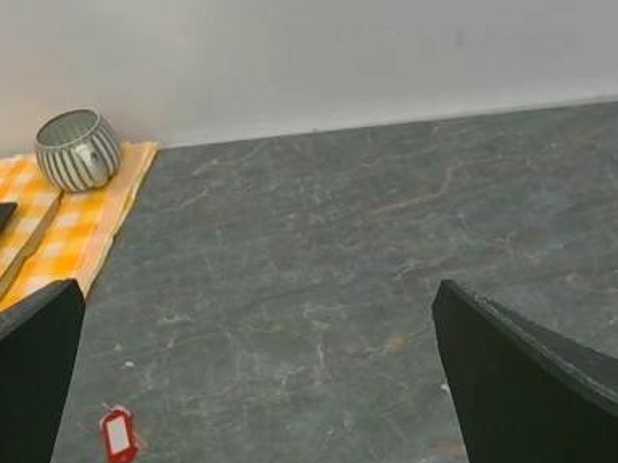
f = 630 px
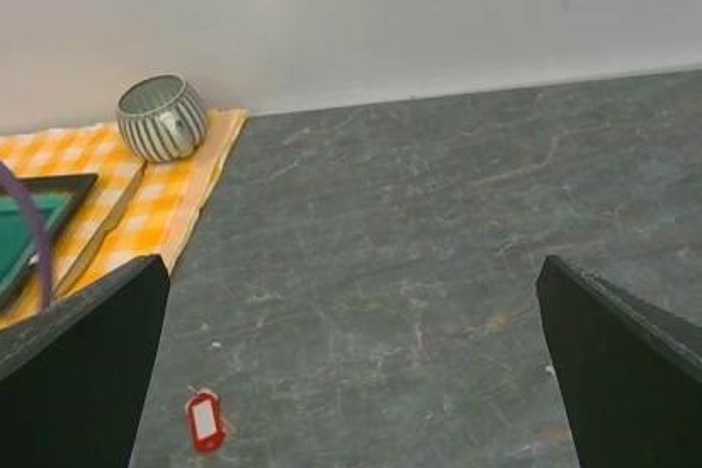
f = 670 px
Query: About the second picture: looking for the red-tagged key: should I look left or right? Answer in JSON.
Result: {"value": "left"}
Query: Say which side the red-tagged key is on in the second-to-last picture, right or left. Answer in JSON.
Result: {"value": "left"}
